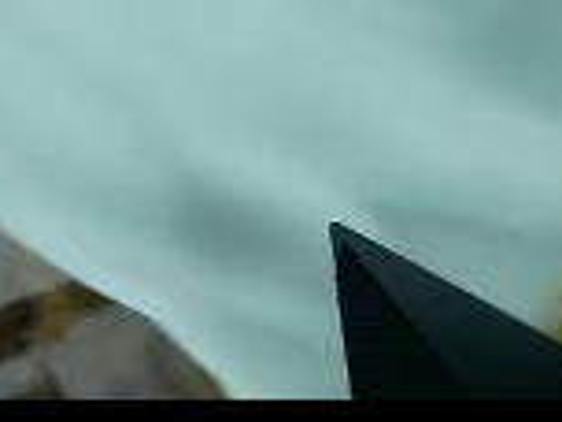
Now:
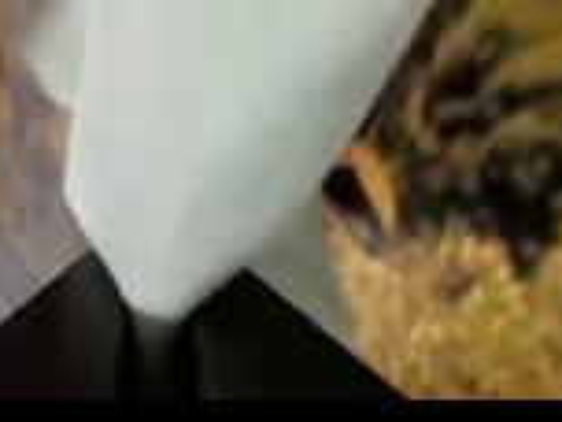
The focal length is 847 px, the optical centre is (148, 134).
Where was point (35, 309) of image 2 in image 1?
on the gripper
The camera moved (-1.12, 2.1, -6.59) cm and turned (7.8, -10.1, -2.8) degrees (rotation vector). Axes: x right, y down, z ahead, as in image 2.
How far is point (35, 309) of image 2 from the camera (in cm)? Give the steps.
Same point in image 1: it moves with the camera, so can't triangulate
Depth by eye ≈ 17.3 cm
